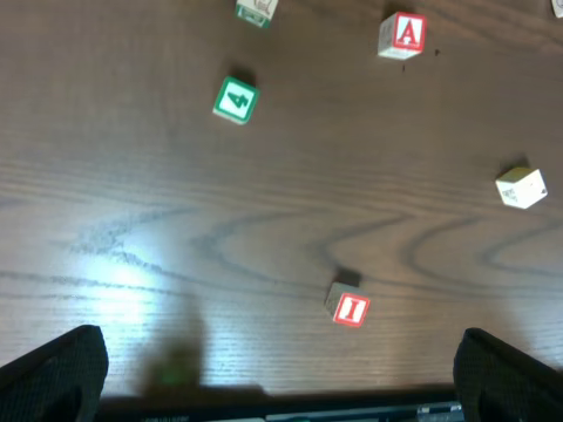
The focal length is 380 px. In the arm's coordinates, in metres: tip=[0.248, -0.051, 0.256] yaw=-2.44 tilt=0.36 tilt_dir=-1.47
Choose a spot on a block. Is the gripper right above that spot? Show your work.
Block: pixel (521, 185)
Going straight down, the gripper lands at: (215, 203)
Offset right in the image ≈ 0.302 m
Offset up in the image ≈ 0.016 m
Image right, in the arm's axes = (cos(yaw), sin(yaw)) = (cos(-2.44), sin(-2.44)) = (-0.764, -0.645)
Image up, in the arm's axes = (-sin(yaw), cos(yaw)) = (0.645, -0.764)
Move = offset right × image right + offset up × image up = 0.302 × (-0.764, -0.645) + 0.016 × (0.645, -0.764) = (-0.220, -0.207) m
Goal = tip + move = (0.248, -0.051) + (-0.220, -0.207) = (0.028, -0.258) m
Length of the move = √((-0.220)² + (-0.207)²) = 0.302 m
Lined up (within 0.02 m)? 0.302 ≥ 0.02, so no
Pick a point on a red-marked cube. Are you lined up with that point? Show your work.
Red-marked cube: pixel (346, 304)
Going straight down, the gripper lands at: (215, 203)
Offset right in the image ≈ 0.120 m
Offset up in the image ≈ -0.096 m
Image right, in the arm's axes = (cos(yaw), sin(yaw)) = (cos(-2.44), sin(-2.44)) = (-0.764, -0.645)
Image up, in the arm's axes = (-sin(yaw), cos(yaw)) = (0.645, -0.764)
Move = offset right × image right + offset up × image up = 0.120 × (-0.764, -0.645) + (-0.096) × (0.645, -0.764) = (-0.154, -0.004) m
Goal = tip + move = (0.248, -0.051) + (-0.154, -0.004) = (0.094, -0.055) m
Length of the move = √((-0.154)² + (-0.004)²) = 0.154 m
Lined up (within 0.02 m)? 0.154 ≥ 0.02, so no
